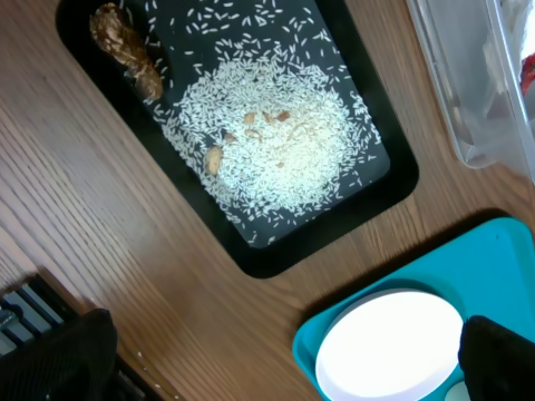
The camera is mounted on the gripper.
Need to know: does aligning with the black tray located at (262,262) require a leftward move of the jaws?
Answer:
yes
Left or right of the gripper: the white plate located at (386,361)?
Answer:
right
Estimate how far from the lens the black tray is. Answer in mm.
Answer:
about 371 millimeters
Work out whether, in its camera frame, the gripper shifts up or down to point straight at the white plate.
Answer:
down
Quick check: fingertips to the white plate, along the approach axis, how far (mm)?
Answer:
about 251 millimeters
